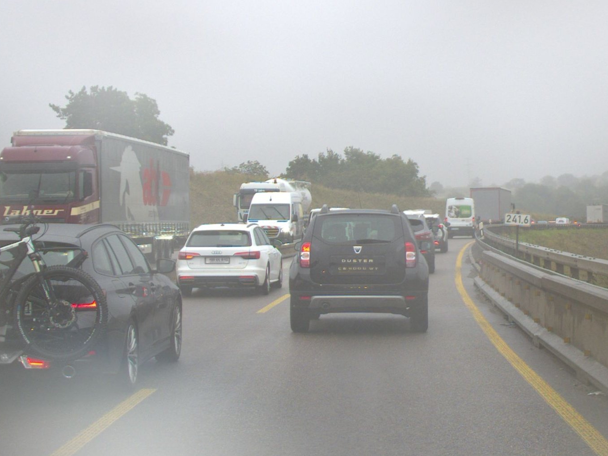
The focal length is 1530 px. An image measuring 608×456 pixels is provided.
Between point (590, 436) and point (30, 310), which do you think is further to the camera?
point (30, 310)

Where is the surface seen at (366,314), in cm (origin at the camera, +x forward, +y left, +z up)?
(1904, -78, -107)

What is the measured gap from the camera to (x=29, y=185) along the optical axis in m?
11.2

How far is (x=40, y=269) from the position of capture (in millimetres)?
11155

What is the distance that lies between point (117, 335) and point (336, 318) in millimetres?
7851

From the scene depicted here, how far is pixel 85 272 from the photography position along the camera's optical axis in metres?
11.3

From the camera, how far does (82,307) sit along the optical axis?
11.2m

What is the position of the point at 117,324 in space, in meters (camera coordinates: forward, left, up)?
(11.34, 1.37, -0.71)

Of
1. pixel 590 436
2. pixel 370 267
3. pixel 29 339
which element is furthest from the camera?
pixel 370 267

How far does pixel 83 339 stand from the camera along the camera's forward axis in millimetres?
11141

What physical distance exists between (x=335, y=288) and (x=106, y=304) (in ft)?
26.4

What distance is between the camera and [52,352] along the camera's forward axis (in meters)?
11.2

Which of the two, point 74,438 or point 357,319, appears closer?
point 74,438

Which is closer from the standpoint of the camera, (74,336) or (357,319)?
(74,336)

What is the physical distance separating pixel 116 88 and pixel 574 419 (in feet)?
13.7

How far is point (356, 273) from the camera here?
745 inches

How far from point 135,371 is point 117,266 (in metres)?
0.78

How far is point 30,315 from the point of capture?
1150cm

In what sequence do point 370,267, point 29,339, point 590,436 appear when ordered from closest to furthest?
point 590,436 < point 29,339 < point 370,267

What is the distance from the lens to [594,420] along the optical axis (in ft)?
36.5

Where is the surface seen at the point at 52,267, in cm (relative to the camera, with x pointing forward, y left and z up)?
(1118, 183, -28)

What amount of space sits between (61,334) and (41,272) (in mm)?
472

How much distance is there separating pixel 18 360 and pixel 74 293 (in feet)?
2.08
